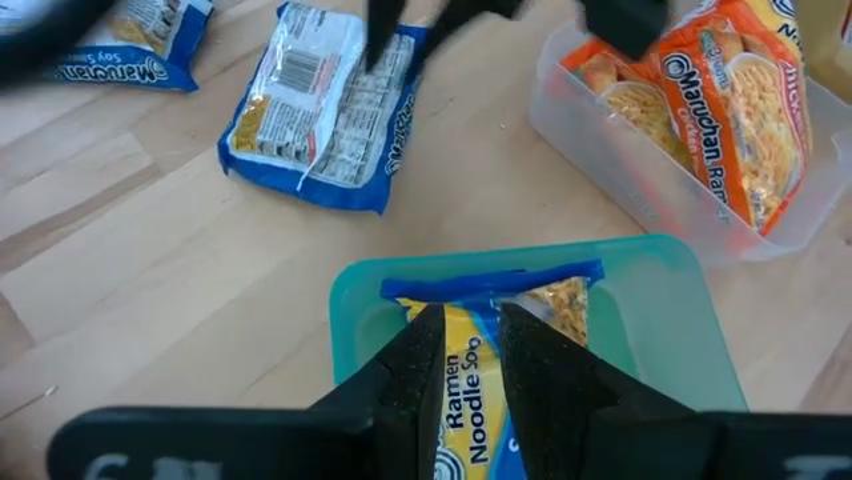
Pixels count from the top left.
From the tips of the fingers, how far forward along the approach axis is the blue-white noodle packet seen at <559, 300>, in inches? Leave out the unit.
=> 3.9
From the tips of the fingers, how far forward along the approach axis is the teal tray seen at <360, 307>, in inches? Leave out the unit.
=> 4.7
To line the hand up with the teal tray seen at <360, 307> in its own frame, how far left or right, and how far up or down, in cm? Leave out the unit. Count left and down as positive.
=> 5.0, 6.1
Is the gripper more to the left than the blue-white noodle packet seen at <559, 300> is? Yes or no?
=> Yes
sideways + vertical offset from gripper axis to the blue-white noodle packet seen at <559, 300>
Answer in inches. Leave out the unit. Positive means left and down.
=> -2.2, 1.8
